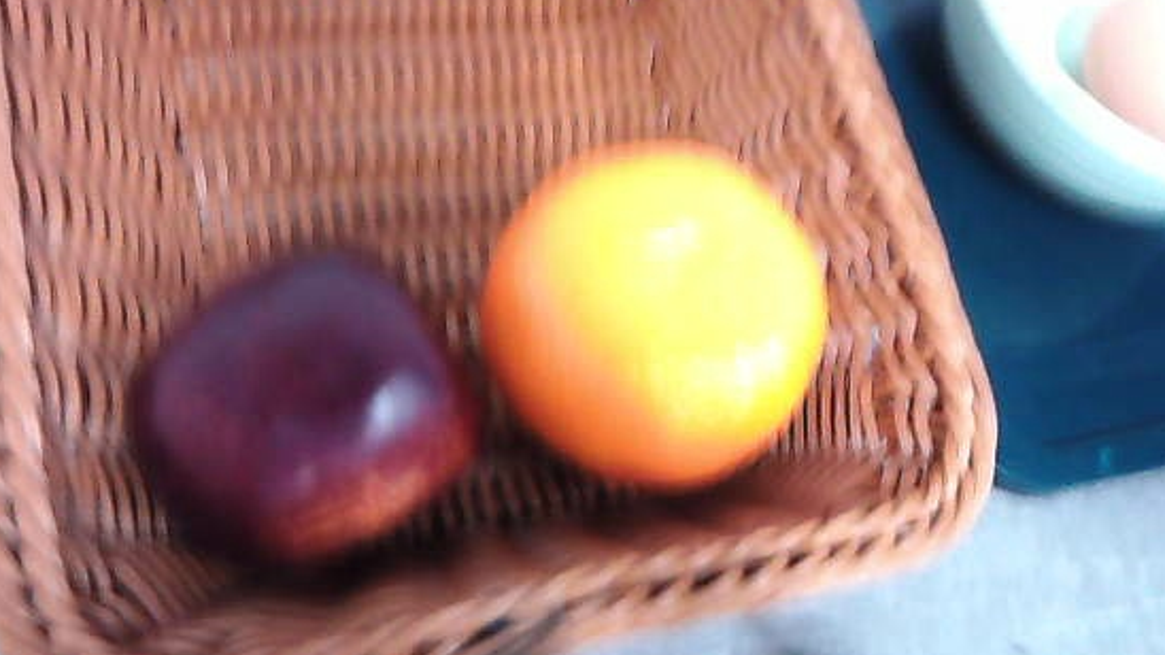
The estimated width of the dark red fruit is 0.05 m.
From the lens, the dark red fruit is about 0.17 m away.
